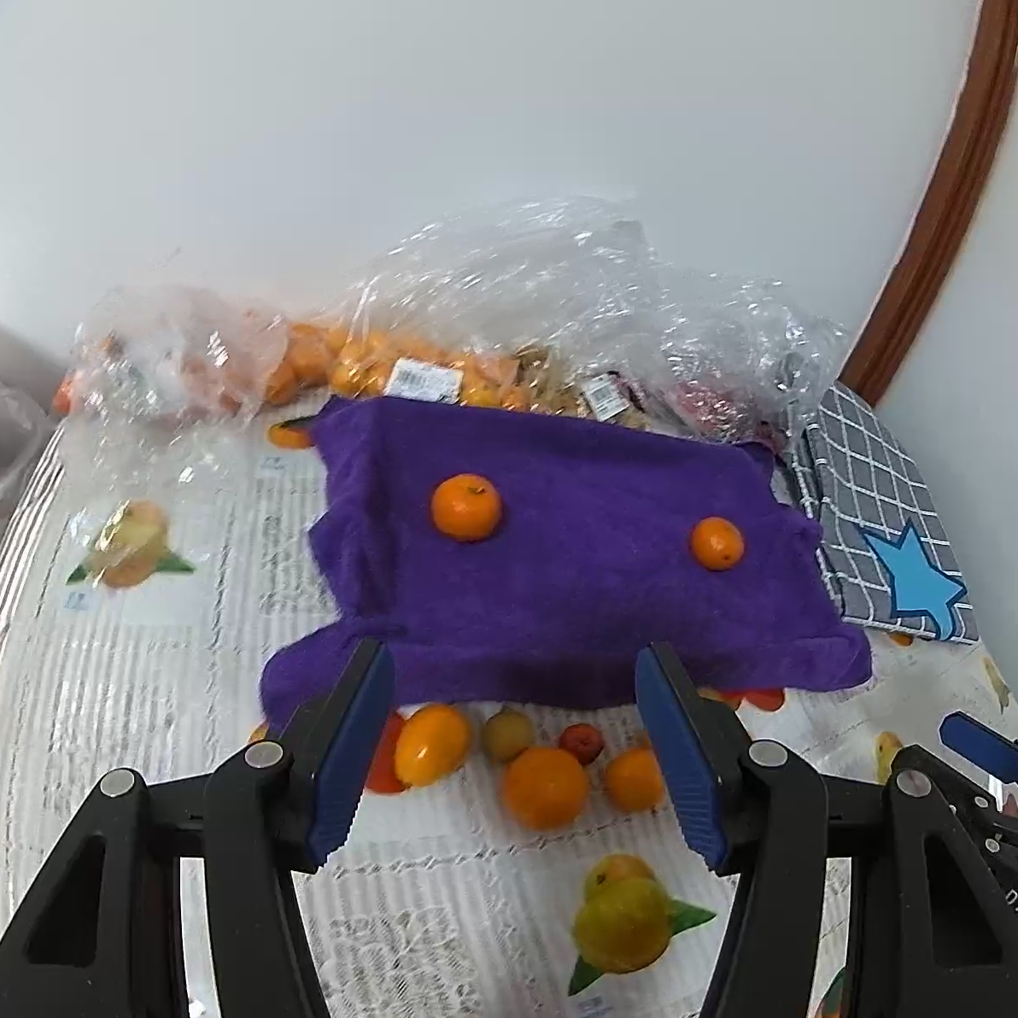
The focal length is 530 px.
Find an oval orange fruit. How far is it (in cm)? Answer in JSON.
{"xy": [464, 505], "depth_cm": 31.4}
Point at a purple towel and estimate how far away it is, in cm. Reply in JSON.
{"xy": [540, 612], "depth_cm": 31.1}
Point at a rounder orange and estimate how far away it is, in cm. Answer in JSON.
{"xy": [545, 786], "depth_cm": 21.4}
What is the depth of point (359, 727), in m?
0.088
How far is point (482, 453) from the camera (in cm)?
39.2
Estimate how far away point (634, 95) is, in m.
0.367
